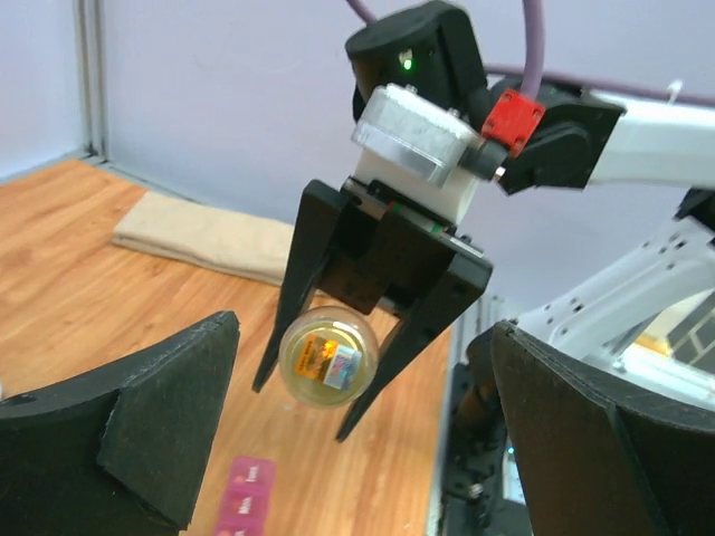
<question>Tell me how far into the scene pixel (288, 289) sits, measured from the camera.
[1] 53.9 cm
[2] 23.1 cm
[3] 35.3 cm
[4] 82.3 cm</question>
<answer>[2]</answer>
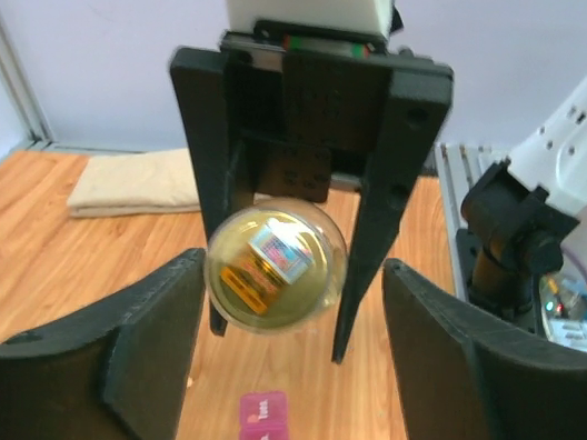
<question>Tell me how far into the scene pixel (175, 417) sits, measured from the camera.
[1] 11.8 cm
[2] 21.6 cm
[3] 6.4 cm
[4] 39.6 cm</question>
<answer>[1]</answer>
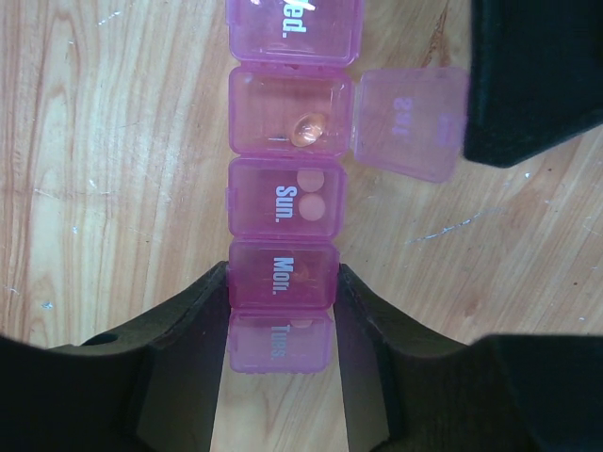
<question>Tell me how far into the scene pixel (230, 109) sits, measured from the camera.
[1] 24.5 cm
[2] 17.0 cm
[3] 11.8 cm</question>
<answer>[3]</answer>
